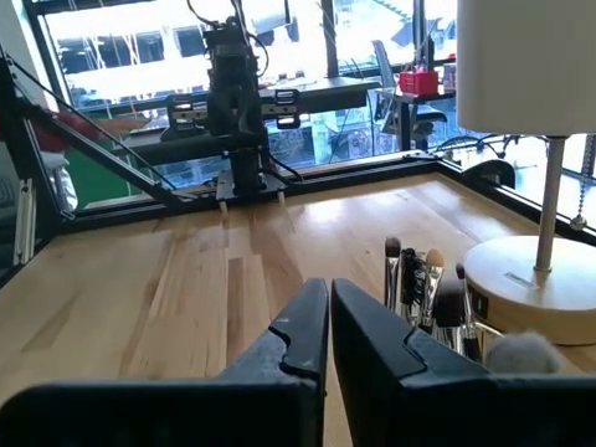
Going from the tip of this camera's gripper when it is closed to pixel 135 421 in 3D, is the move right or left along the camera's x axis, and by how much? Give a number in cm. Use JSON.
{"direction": "left", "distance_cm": 2.4}

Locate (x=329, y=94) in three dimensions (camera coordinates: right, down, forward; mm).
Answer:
(92, -372, 1168)

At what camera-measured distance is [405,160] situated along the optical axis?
2.732 feet

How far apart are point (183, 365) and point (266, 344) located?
12.57 inches

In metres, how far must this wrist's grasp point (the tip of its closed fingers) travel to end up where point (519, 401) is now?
0.075

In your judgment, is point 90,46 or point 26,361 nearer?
point 26,361

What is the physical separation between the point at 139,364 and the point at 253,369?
34.9cm

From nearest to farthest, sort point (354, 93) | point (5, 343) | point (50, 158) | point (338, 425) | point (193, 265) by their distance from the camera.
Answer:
point (338, 425) → point (5, 343) → point (193, 265) → point (50, 158) → point (354, 93)

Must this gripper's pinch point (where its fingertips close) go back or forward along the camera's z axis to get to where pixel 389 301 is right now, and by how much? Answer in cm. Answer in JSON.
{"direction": "forward", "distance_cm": 10.2}

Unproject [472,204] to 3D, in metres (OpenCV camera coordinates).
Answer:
(0.266, -0.029, 0.615)

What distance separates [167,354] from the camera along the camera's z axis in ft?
1.220

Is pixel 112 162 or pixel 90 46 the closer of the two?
pixel 112 162

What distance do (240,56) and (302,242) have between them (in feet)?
0.881

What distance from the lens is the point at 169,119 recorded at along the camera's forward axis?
0.553m

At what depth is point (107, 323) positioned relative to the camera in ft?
1.423

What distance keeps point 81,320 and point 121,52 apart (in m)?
3.018

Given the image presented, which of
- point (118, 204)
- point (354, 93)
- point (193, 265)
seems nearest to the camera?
point (193, 265)

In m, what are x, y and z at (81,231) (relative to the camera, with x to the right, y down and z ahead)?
(-0.391, 0.015, 0.721)

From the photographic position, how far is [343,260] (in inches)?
19.69

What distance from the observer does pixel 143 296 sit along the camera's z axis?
0.479 metres

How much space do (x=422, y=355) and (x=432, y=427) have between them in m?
0.017

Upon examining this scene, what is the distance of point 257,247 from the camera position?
568 mm

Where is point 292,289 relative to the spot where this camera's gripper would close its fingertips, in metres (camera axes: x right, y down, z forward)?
(-0.016, 0.055, 0.343)

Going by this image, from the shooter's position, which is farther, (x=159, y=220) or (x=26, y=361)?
(x=159, y=220)

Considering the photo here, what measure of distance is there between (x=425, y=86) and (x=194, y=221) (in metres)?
2.299

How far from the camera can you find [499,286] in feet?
1.135

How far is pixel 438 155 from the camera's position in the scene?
0.819 m
